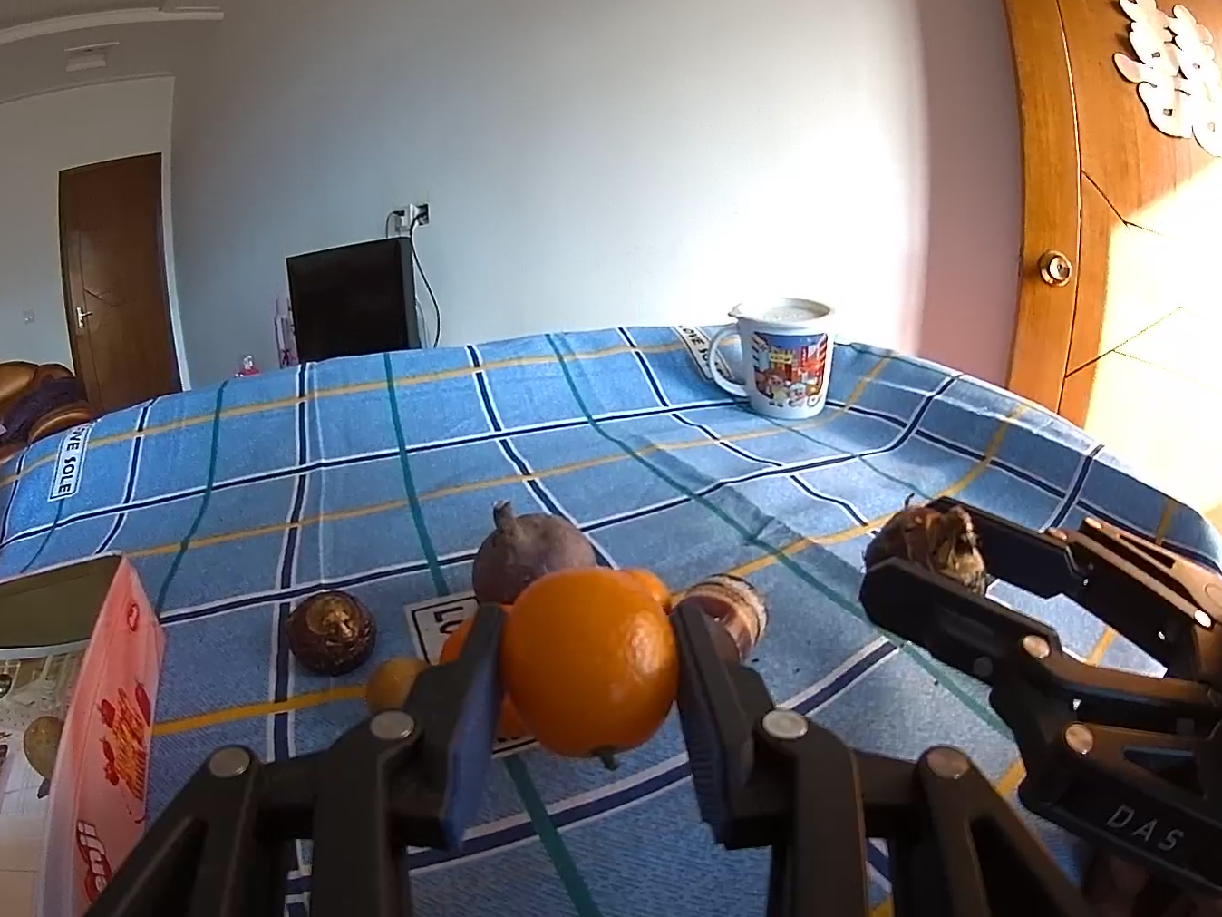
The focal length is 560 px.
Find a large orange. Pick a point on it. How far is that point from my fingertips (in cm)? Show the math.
Where the fingertips would meet: pixel (586, 624), depth ≈ 13.1 cm
Large orange: pixel (591, 659), depth ≈ 9.4 cm
Ahead = object depth - fingertip depth = 9.4 - 13.1 = -3.7 cm
Right of the fingertips ≈ 0.1 cm
Down from the fingertips ≈ -0.3 cm
Distance = √(ahead² + right² + down²) = √((-3.7)² + 0.1² + (-0.3)²) = 3.7 cm
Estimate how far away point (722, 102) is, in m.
1.029
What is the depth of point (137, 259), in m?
2.844
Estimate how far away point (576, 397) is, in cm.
47.7
